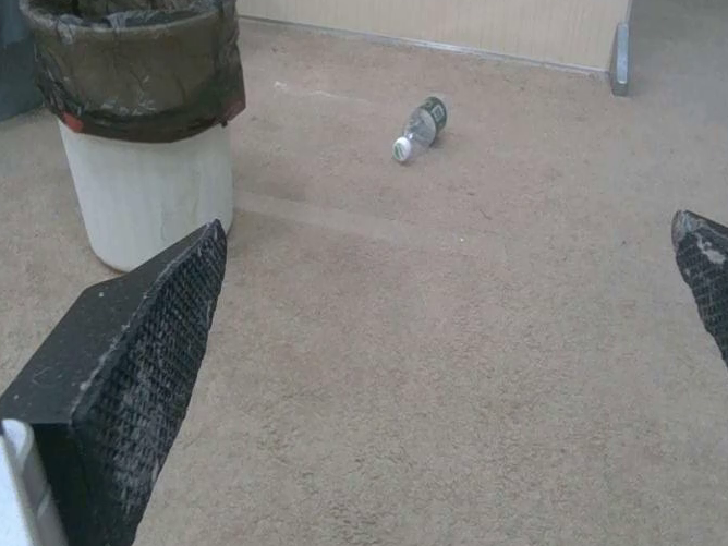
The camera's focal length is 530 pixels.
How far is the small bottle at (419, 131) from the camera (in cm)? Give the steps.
True size ≈ 13.5 cm
Opposite edges: (397, 161), (442, 101)
Size in the image = √((442 − 397)² + (161 − 101)²) = 75 px
Distance = focal length × true size ÷ size in the image = 530 × 13.5 ÷ 75 = 95.4 cm
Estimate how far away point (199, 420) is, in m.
0.503
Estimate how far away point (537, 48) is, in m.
1.446
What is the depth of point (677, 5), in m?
2.089
